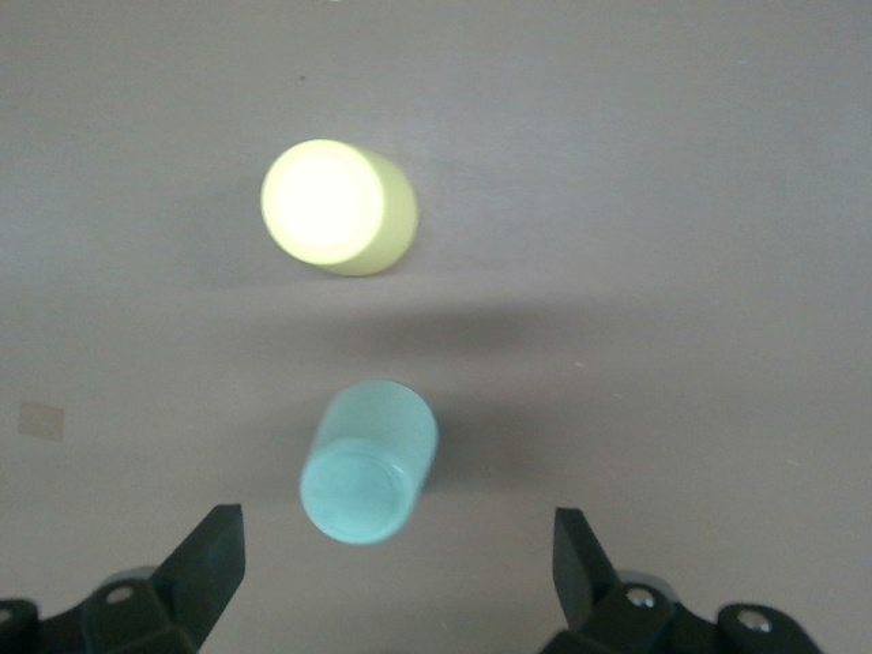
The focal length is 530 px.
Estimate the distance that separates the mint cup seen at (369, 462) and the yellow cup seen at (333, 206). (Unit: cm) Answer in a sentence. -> Between the mint cup seen at (369, 462) and the yellow cup seen at (333, 206), the distance is 12.2 cm.
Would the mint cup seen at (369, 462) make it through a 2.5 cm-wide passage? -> no
